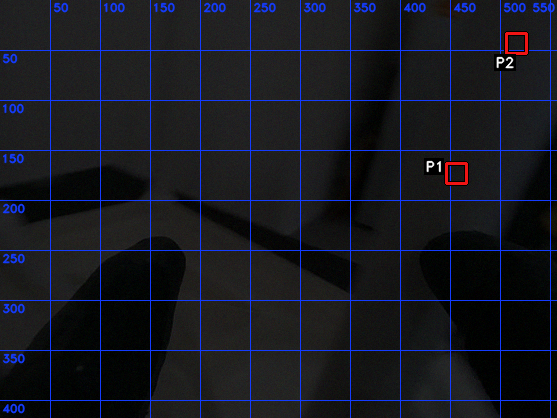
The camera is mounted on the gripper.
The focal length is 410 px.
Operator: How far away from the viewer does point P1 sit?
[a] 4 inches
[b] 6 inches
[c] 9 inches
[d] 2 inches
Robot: [a]
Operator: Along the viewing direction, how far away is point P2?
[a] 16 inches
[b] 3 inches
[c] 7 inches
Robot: [b]
